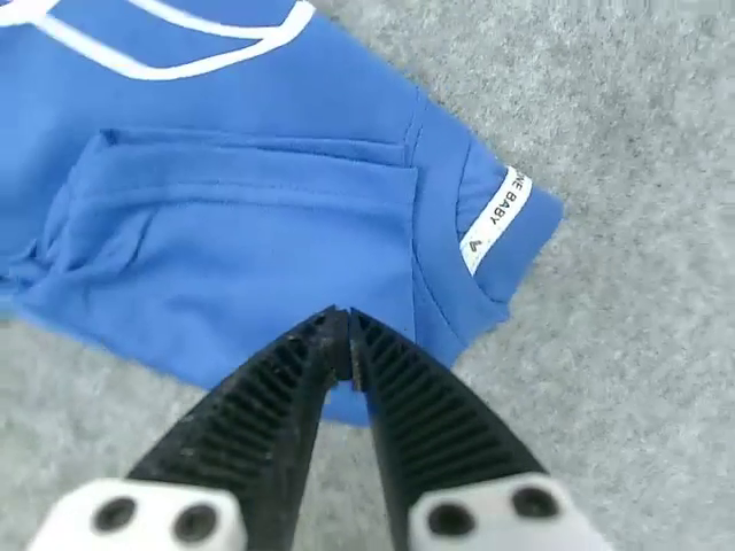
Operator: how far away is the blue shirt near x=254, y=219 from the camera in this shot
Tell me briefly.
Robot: It's 17.8 cm away.
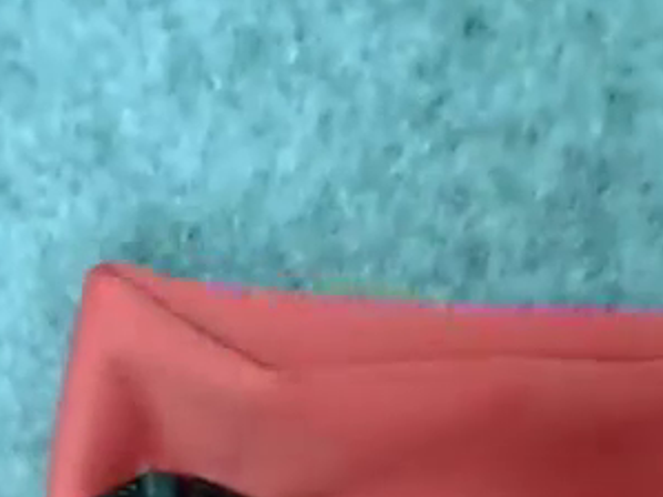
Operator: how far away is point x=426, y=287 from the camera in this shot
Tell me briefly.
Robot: It's 12.5 cm away.
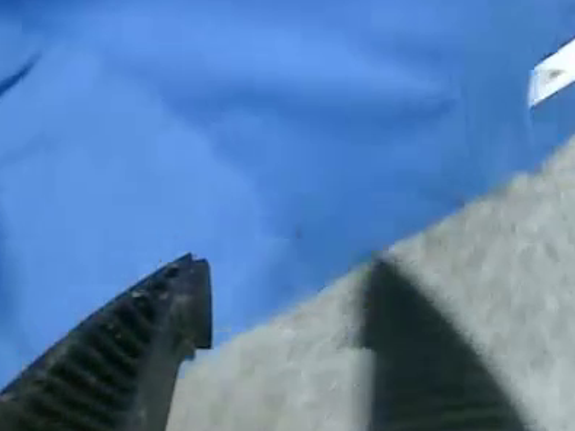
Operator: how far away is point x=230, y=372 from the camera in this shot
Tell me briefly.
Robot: It's 23.0 cm away.
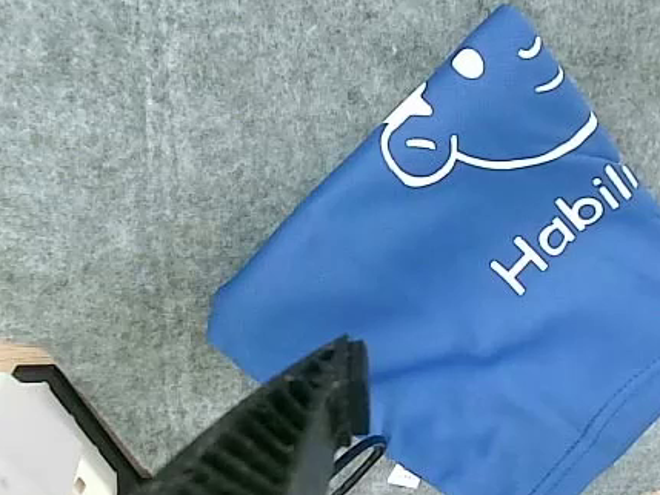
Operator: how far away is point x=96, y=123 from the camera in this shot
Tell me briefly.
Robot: It's 24.6 cm away.
